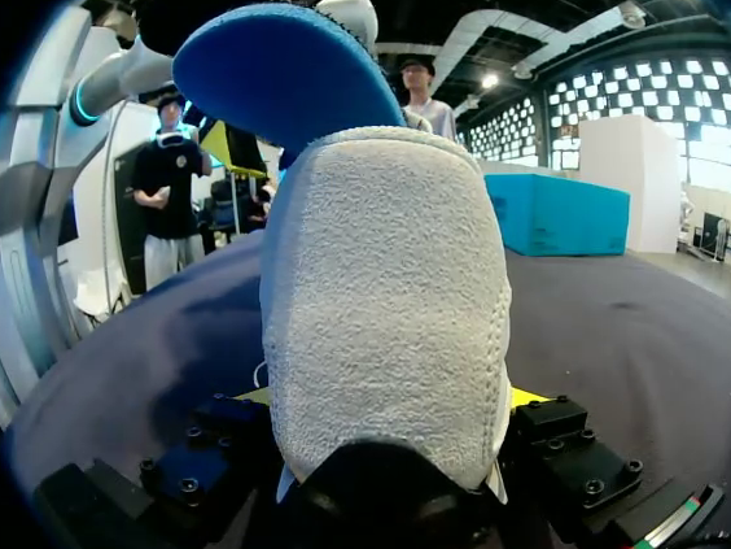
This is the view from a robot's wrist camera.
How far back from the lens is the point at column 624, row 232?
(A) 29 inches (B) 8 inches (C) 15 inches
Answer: (C)
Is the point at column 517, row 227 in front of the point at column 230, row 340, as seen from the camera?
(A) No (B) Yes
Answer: (A)
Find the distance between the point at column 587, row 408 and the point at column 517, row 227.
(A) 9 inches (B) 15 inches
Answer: (B)
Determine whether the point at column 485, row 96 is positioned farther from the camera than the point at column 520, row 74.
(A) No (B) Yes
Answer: (B)
